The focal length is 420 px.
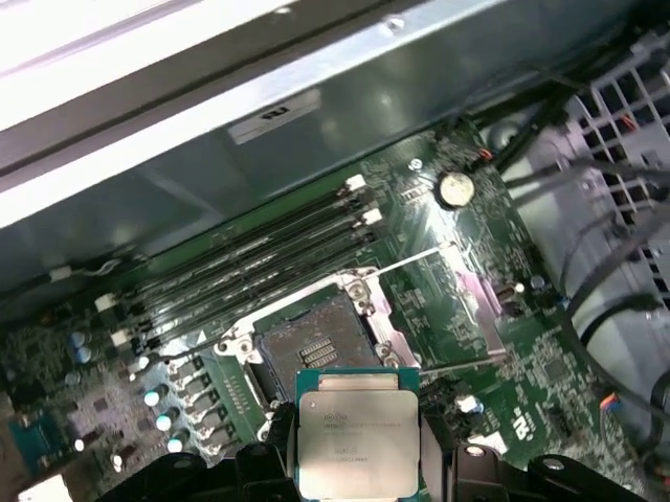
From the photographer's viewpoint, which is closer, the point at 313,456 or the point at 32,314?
the point at 313,456

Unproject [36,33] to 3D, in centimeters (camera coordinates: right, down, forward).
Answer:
(-18.2, -13.6, 25.1)

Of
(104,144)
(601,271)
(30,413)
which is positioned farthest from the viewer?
(30,413)

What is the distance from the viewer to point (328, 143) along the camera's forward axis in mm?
189

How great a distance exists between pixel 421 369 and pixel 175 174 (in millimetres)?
174

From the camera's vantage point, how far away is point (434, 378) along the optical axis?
0.242 m

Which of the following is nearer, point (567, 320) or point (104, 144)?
point (104, 144)

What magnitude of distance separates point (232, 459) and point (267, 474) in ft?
0.046

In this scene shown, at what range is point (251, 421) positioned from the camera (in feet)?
0.770

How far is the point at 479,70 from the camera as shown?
187 millimetres

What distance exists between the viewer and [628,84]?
8.49 inches

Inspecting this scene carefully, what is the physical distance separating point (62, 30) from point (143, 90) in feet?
0.756

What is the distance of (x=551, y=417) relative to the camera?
0.244 meters

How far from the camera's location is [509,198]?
249mm

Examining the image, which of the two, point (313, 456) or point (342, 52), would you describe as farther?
point (313, 456)

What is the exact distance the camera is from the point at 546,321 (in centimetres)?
24.7

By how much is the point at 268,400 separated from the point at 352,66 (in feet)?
0.633

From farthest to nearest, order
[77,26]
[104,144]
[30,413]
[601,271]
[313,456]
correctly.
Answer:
1. [77,26]
2. [30,413]
3. [601,271]
4. [313,456]
5. [104,144]

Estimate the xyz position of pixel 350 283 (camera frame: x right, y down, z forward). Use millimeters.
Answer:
(9, 15, 235)

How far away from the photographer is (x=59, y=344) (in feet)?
0.759

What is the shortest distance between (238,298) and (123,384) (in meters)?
0.081

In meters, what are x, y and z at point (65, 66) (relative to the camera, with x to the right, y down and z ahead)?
(-0.164, -0.116, 0.251)

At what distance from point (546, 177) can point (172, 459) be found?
0.857 ft
